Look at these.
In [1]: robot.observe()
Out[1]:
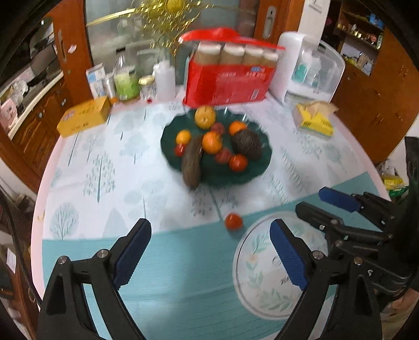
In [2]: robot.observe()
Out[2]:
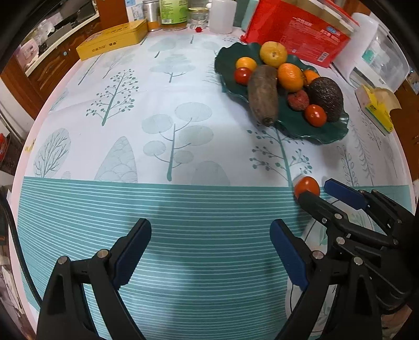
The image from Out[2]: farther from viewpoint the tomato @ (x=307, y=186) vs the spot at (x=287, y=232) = tomato @ (x=307, y=186)
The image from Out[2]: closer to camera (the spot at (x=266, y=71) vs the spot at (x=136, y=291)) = spot at (x=136, y=291)
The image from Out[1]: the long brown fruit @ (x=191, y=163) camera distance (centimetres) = 25.8
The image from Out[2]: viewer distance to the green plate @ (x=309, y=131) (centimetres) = 17.5
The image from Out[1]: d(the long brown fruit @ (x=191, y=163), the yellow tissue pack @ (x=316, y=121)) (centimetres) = 40.0
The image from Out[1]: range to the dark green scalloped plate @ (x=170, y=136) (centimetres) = 33.8
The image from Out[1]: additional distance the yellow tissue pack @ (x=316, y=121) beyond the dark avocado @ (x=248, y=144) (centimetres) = 8.9
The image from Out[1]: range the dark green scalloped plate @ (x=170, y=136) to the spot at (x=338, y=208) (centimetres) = 43.1
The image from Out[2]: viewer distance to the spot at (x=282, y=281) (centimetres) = 12.3
